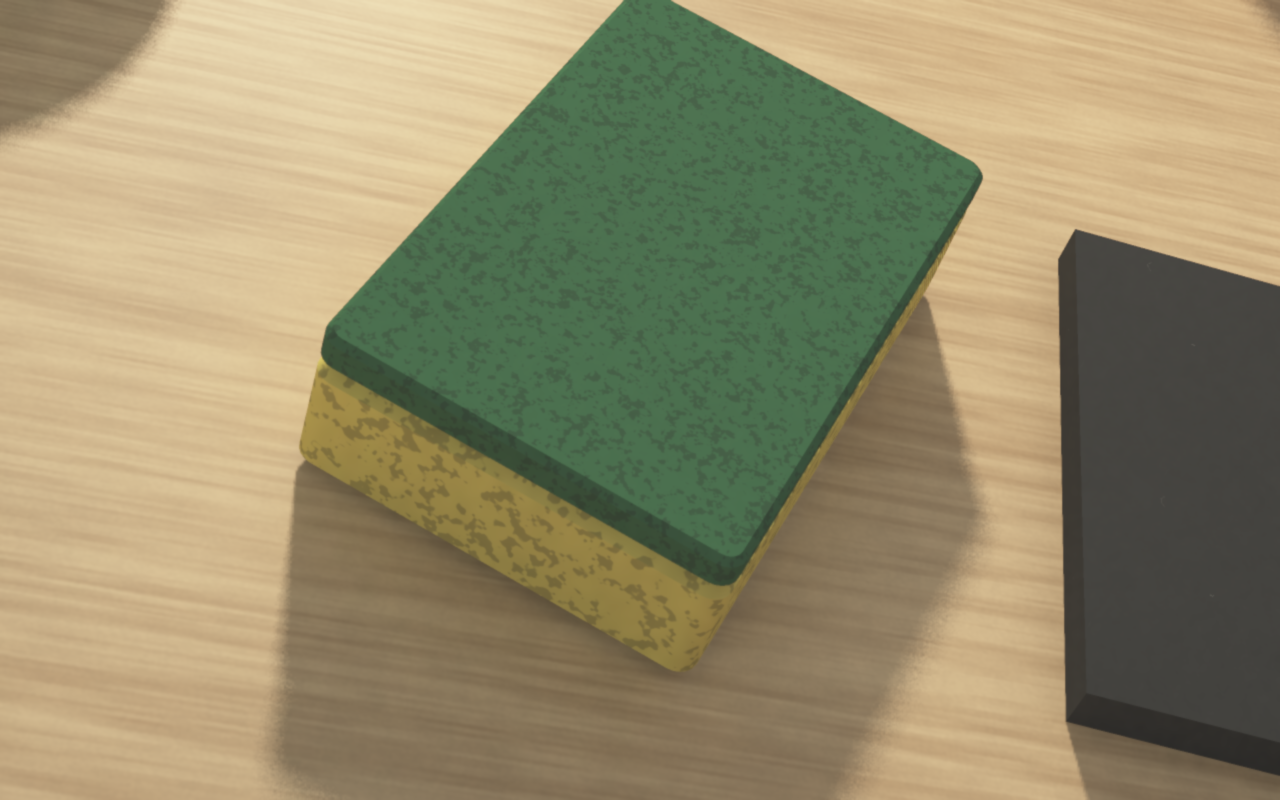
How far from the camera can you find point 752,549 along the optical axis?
28.8cm

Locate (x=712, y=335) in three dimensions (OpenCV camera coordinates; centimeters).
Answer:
(1.0, -0.9, 31.0)

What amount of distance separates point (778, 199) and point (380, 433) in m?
0.072

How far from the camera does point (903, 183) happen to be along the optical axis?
1.119 feet

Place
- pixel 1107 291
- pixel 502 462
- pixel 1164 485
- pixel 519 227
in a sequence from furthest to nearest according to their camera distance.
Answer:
1. pixel 1107 291
2. pixel 1164 485
3. pixel 519 227
4. pixel 502 462

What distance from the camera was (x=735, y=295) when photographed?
1.037 ft

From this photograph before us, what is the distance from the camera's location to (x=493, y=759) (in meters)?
0.289

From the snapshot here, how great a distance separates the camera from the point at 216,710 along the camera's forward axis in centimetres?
28.3

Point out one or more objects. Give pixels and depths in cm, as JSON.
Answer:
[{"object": "sponge", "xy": [638, 324], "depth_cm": 30.7}]

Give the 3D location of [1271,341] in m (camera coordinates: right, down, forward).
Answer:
(0.103, -0.010, 0.370)

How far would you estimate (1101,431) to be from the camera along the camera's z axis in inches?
13.61

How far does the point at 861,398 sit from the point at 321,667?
0.329 feet

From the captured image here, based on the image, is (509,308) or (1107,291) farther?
(1107,291)

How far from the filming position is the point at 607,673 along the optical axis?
0.302m

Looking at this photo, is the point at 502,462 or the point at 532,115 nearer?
the point at 502,462

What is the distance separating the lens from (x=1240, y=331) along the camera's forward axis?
1.212 feet

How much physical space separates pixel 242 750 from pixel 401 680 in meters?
0.023

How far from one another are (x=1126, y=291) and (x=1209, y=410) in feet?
0.084
